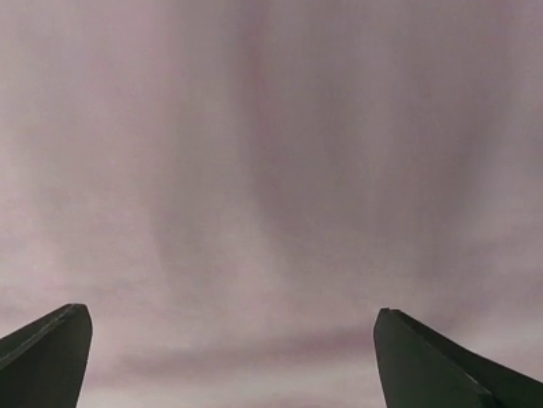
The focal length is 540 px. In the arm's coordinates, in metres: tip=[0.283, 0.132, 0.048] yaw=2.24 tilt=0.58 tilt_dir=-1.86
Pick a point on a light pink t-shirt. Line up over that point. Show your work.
Light pink t-shirt: pixel (244, 138)
Going straight down, the gripper lands at: (268, 268)
Error right in the picture: about -0.009 m
Error up in the picture: about 0.042 m
Picture right, in the arm's axes = (cos(yaw), sin(yaw)) = (cos(2.24), sin(2.24)) = (-0.620, 0.784)
Picture up, in the arm's axes = (-sin(yaw), cos(yaw)) = (-0.784, -0.620)
Move = error right * picture right + error up * picture up = -0.009 * (-0.620, 0.784) + 0.042 * (-0.784, -0.620) = (-0.027, -0.033) m
Target = tip + move = (0.283, 0.132) + (-0.027, -0.033) = (0.256, 0.099) m
Length of the move = sqrt((-0.027)^2 + (-0.033)^2) = 0.043 m
Already lined up (within 0.02 m)? 0.043 >= 0.02, so no
